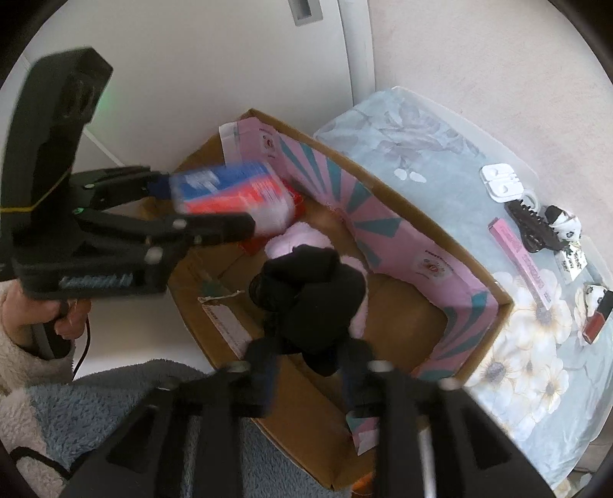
Guess how far the surface at (206, 389) is from the lens.
(a) 5.0 in (b) 1.4 in (c) 2.6 in
c
Depth of the surface at (307, 388) from the viewer?
(a) 7.5 in (b) 13.6 in (c) 24.6 in (d) 44.5 in
a
What depth would a depth sensor at the camera report for the surface at (493, 196)?
(a) 19.1 in (b) 4.4 in (c) 2.1 in (d) 9.1 in
d
What depth would a depth sensor at the camera report for the surface at (155, 149)?
(a) 8.3 in (b) 5.7 in
a
Could you estimate how far the surface at (409, 110) is from the camera?
(a) 18.8 in (b) 11.6 in (c) 7.2 in (d) 4.5 in
b
